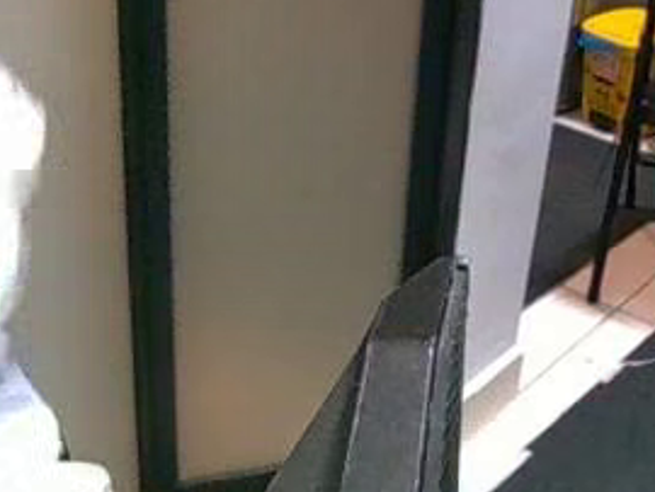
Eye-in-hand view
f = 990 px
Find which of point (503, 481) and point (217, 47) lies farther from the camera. Point (503, 481) is more distant.
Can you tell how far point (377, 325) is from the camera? Looks like 10.0 cm.
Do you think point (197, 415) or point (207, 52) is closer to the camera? Point (207, 52) is the nearer one.
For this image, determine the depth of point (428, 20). 99.4 cm or so.
